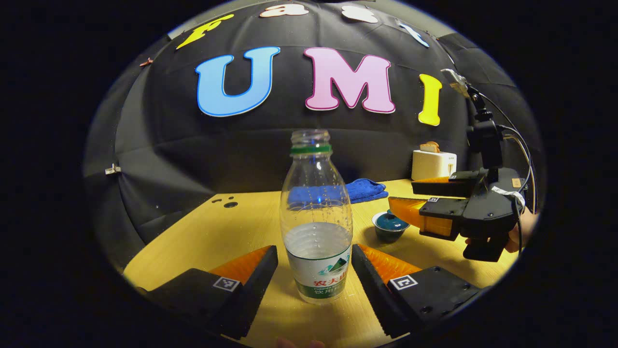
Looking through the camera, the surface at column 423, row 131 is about 55 cm away.
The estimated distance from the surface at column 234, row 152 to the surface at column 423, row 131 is 82 cm.
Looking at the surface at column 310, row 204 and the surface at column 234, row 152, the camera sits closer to the surface at column 310, row 204.
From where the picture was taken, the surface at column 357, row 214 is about 41 cm away.
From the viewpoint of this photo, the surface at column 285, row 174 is 57 cm away.
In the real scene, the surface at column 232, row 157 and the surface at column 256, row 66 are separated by 39 cm, point to point.
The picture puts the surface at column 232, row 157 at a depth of 52 cm.
